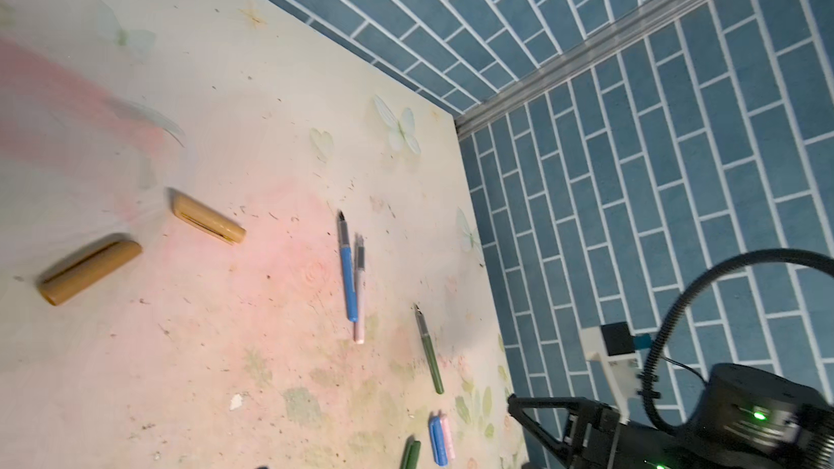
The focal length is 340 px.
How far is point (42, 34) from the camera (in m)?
0.234
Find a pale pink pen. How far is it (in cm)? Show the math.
Pixel: (446, 426)
Opposite edges: (443, 413), (452, 460)
Apparent size = sqrt((452 - 443)**2 + (460 - 413)**2) = 48 px
Actual size ~ 6.3 cm
Depth = focal length * actual size / apparent size = 340 * 6.3 / 48 = 44.6 cm
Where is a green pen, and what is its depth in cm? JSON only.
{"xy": [422, 324], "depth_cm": 49.0}
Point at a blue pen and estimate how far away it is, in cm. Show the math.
Pixel: (344, 231)
Opposite edges: (341, 211), (353, 322)
Apparent size = sqrt((353 - 341)**2 + (322 - 211)**2) = 112 px
Actual size ~ 12.5 cm
Depth = focal length * actual size / apparent size = 340 * 12.5 / 112 = 37.9 cm
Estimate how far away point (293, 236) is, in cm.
35.6
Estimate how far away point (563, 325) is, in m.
0.683
